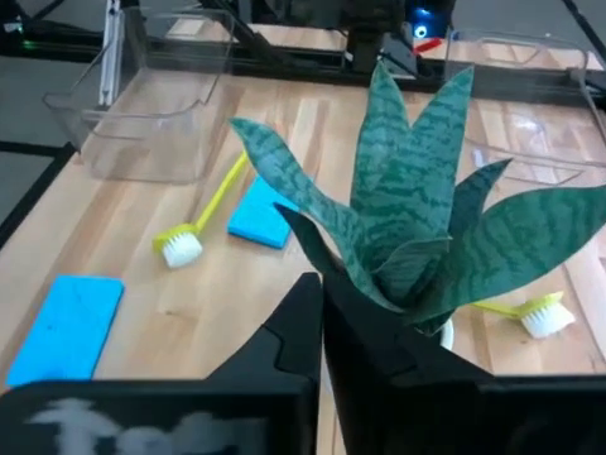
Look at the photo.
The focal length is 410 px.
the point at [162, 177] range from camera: 486 mm
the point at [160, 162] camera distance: 467 mm
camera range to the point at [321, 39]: 723 mm
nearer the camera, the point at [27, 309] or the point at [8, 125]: the point at [27, 309]
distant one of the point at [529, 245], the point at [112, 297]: the point at [112, 297]
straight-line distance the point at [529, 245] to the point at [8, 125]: 2366 mm
